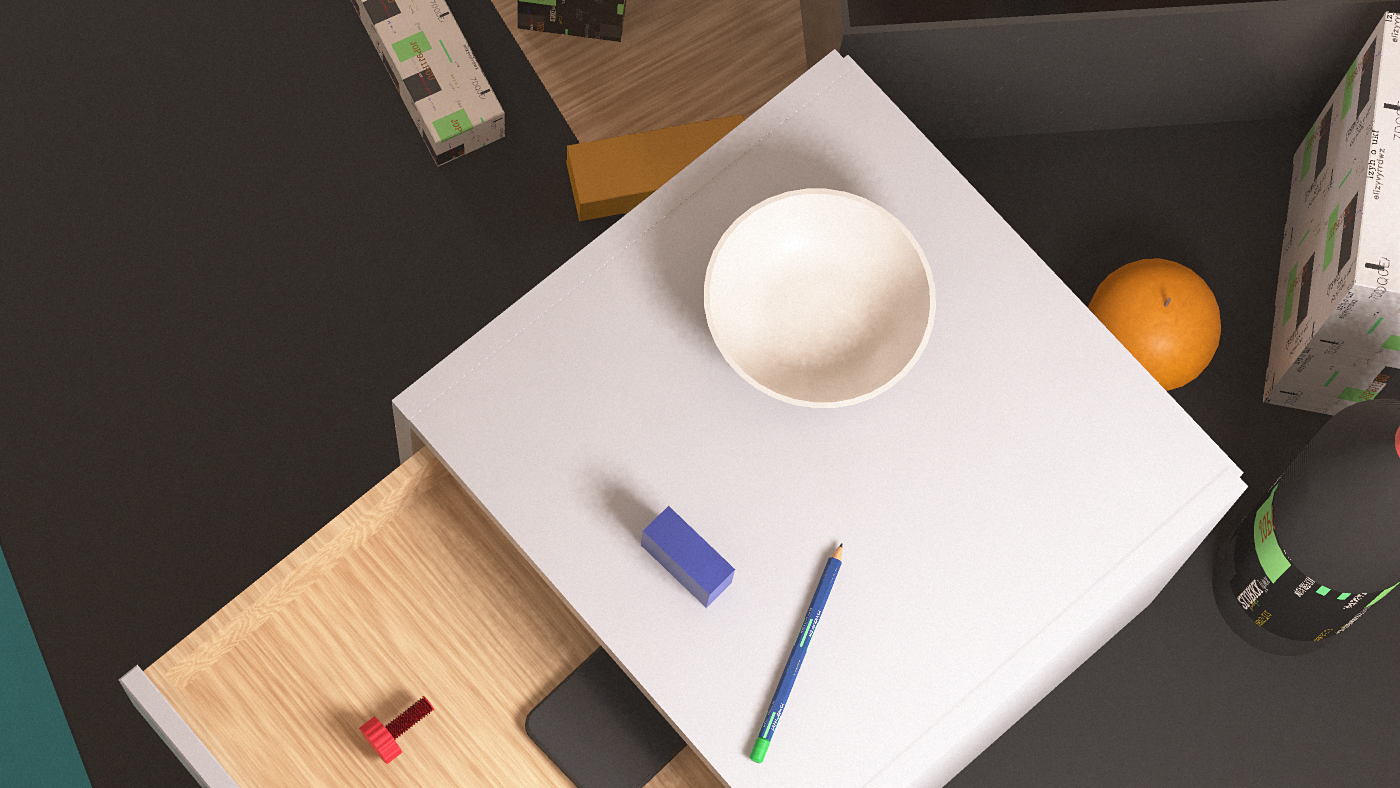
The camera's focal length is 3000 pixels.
What's the camera's distance to the block @ (636,164)? Use a full sentence.
The image puts the block @ (636,164) at a depth of 6.0 ft.
Compared with the bolt @ (393,729), is pixel (69,441) farther from the camera? Answer yes or no.
Yes.
Compute the depth of the pencil @ (796,657) in camera coordinates. Use a full sentence.
In this image, the depth of the pencil @ (796,657) is roughly 4.9 ft.
Estimate the camera's range to the box @ (1343,244). Tell me briefly.
The depth of the box @ (1343,244) is 5.5 ft.
Depth of pixel (1360,110) from the viewer? Tell me briefly.
The camera's distance to pixel (1360,110) comes out to 5.6 ft.
Is pixel (1345,23) in excess of 9 ft from the lens? Answer yes or no.
No.
